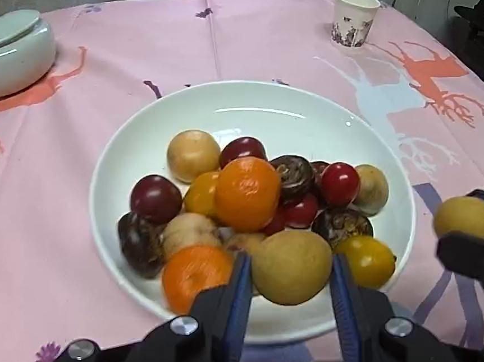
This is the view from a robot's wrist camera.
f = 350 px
If the gripper were directly over the pale lidded ceramic jar but should be over the small tan fruit seen at (465, 216), which way should it shift to correct the error, right or left?
Right.
Scanning the image like a line of Arabic text, which would you come to first, the small tan fruit seen at (465, 216) or the pale lidded ceramic jar?
The small tan fruit.
Suppose the robot's fingers can barely span the tan pear-like fruit seen at (290, 267). Would they span the paper cup?
No.
If you set aside whichever of the pale lidded ceramic jar and the tan pear-like fruit seen at (290, 267) is farther from the camera, is the pale lidded ceramic jar what remains?
No.
Towing the pale lidded ceramic jar and the tan pear-like fruit seen at (290, 267) away from the lens together, is the tan pear-like fruit seen at (290, 267) the trailing one?
Yes.
